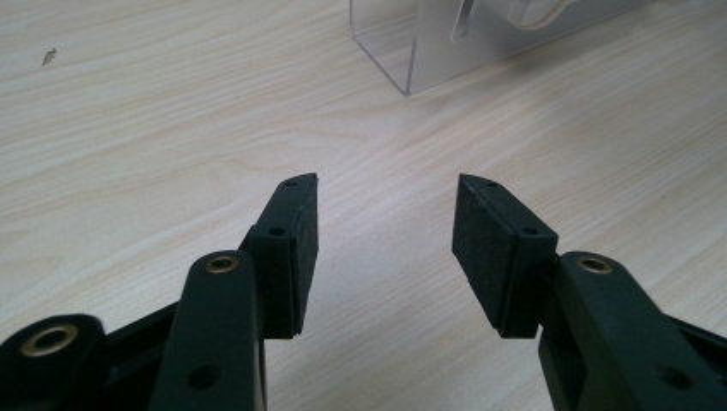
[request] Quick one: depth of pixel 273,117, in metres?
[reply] The depth is 0.201 m.
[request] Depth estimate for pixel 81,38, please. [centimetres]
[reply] That's 23.2 cm.
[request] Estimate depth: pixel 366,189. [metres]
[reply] I'd say 0.178 m.
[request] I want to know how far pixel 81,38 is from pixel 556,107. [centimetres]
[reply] About 29.2 cm.
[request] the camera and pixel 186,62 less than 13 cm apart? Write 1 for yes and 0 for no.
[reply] 0
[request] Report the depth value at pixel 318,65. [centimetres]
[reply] 22.4 cm or so.
